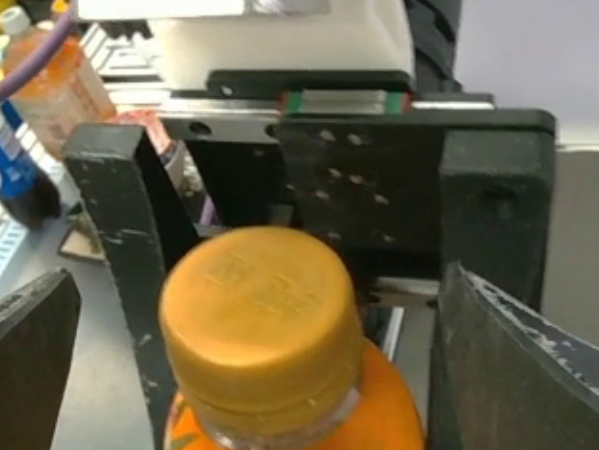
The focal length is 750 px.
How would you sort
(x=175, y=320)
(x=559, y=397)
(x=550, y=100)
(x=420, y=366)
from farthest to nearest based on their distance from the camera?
1. (x=550, y=100)
2. (x=420, y=366)
3. (x=175, y=320)
4. (x=559, y=397)

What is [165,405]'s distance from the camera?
0.199m

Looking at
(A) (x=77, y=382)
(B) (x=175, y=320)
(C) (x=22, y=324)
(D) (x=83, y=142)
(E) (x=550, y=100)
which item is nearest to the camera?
(C) (x=22, y=324)

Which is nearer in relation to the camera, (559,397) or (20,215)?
(559,397)

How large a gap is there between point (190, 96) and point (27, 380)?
0.293ft

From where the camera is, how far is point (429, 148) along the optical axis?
6.45 inches

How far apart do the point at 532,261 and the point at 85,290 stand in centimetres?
69.4

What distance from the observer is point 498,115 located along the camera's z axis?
0.155 meters

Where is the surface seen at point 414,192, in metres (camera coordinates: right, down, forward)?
(0.027, -0.008, 0.177)

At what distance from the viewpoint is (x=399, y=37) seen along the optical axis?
16.6cm

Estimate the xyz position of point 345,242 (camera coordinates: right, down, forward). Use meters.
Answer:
(0.012, 0.004, 0.199)

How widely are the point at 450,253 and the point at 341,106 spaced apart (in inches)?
1.58

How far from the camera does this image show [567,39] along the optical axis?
2.437 ft

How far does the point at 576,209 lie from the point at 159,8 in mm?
641

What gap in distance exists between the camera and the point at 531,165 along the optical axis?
5.78 inches

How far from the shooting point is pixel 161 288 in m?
0.192

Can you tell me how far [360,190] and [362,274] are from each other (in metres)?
0.037

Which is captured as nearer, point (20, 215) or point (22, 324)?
point (22, 324)

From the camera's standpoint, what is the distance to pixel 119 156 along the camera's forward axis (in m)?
0.171

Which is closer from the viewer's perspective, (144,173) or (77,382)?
(144,173)

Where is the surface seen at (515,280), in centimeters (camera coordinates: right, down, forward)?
(4.7, 1.2, 16.4)

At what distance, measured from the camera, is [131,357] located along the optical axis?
0.722 meters
